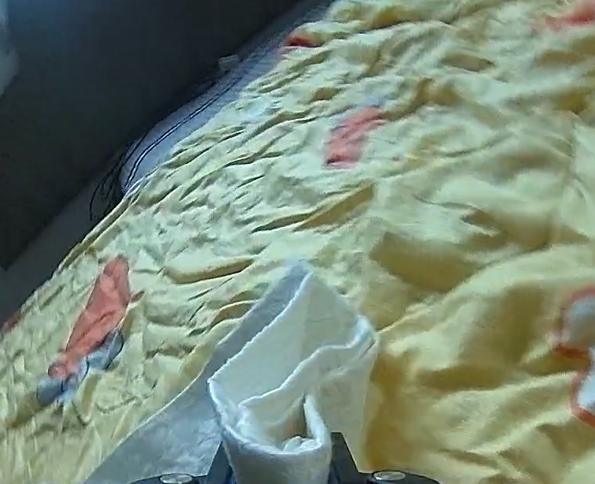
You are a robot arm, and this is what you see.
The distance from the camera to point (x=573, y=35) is 0.27 m.
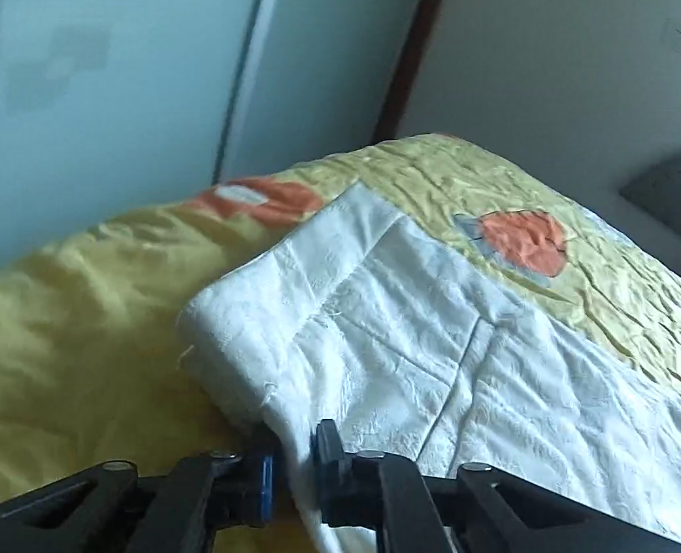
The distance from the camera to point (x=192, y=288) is 0.21 m.
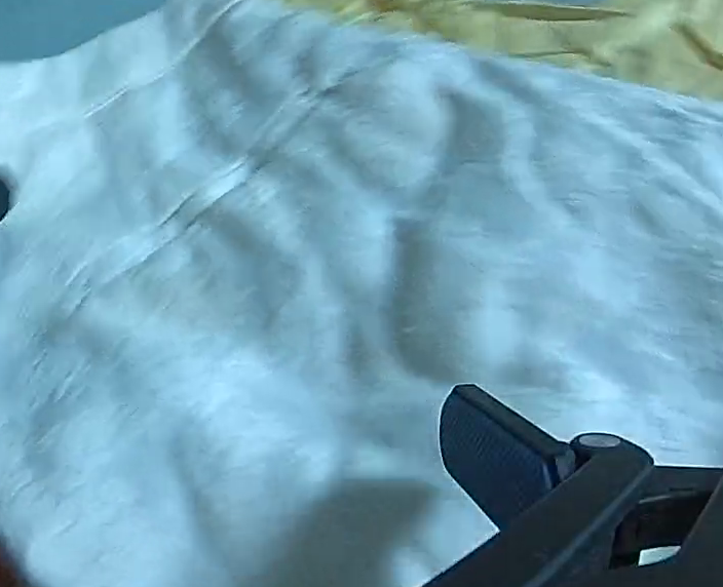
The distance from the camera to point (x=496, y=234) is 0.21 m.
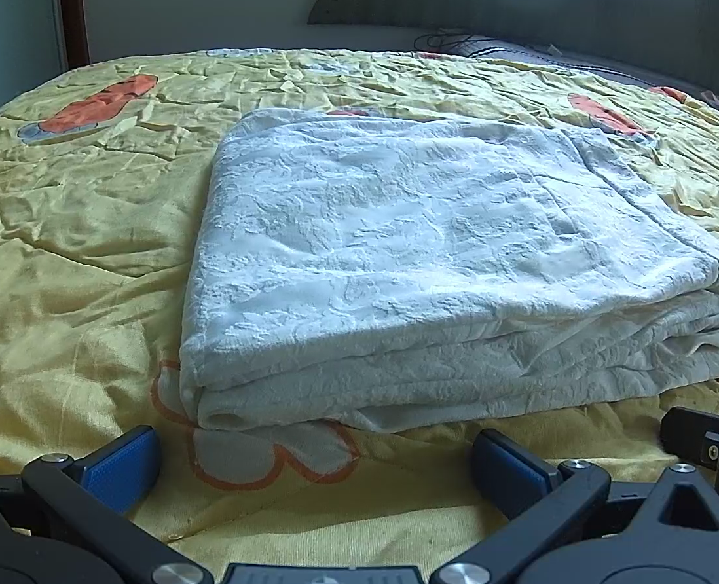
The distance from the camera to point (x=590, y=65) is 1.18 m.
